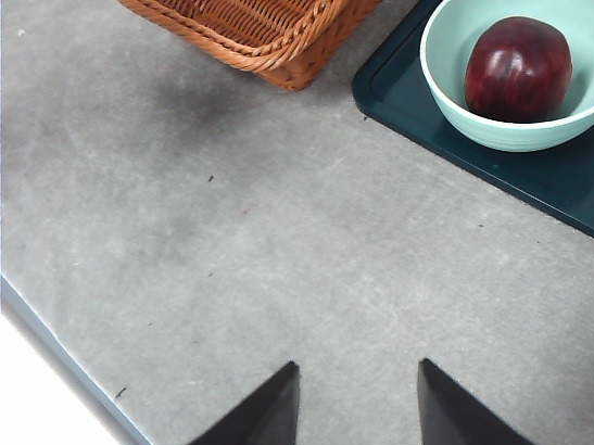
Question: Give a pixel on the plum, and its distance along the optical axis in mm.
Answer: column 518, row 67, 273 mm

